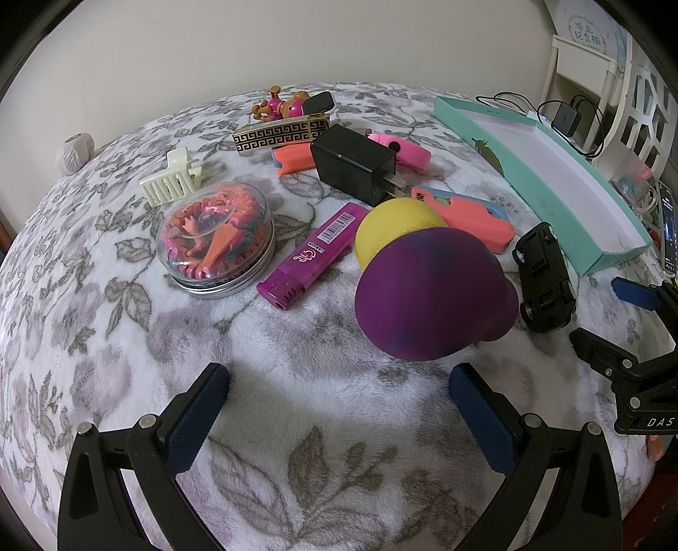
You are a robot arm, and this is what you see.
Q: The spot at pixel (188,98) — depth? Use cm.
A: about 38.4 centimetres
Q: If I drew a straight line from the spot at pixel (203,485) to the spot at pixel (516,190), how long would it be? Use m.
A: about 0.307 metres
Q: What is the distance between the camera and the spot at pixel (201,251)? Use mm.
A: about 113 millimetres
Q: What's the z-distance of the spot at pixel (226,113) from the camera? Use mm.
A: about 315 millimetres
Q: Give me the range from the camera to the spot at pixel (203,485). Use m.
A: about 0.075 metres
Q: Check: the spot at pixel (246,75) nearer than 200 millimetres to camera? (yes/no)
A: no
